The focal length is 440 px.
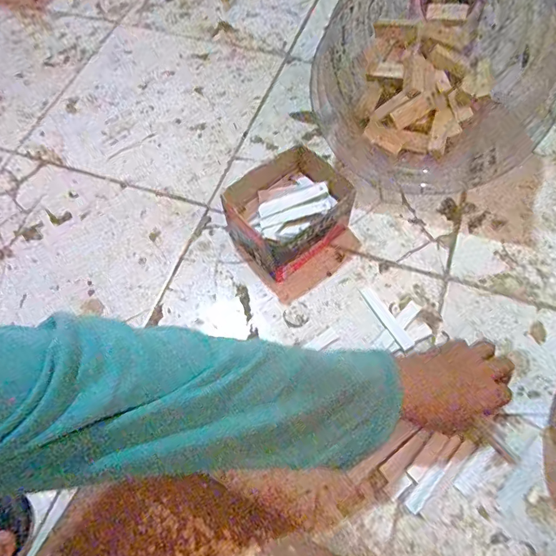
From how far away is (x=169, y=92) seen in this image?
63.7cm

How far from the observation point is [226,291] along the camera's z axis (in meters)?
0.493

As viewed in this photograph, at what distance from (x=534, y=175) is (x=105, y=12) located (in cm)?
71.6

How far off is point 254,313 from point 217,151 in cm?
23.8

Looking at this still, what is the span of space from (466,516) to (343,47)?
53.6cm

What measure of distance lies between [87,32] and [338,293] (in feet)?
1.941

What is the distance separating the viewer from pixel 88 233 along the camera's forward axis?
0.531 meters

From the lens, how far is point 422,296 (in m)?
0.485

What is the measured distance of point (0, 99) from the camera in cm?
64.2

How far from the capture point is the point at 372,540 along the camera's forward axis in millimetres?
382

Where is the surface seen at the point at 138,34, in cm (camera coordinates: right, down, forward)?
(-22.2, -38.7, 69.4)

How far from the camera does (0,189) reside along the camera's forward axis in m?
0.564

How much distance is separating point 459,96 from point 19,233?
577 millimetres

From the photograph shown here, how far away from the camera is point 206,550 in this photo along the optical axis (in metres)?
0.365

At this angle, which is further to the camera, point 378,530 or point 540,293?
point 540,293

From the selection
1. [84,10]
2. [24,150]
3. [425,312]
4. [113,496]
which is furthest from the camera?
[84,10]

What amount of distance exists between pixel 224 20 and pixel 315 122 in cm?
28.2

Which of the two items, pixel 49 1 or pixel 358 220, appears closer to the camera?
pixel 358 220

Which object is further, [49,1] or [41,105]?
[49,1]

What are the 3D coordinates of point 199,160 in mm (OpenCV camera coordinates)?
(-104, -156, 577)

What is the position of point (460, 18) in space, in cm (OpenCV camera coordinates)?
(24.5, -34.9, 58.7)

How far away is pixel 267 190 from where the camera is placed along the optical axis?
1.660 ft

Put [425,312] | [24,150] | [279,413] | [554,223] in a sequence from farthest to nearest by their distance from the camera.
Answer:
[24,150] → [554,223] → [425,312] → [279,413]
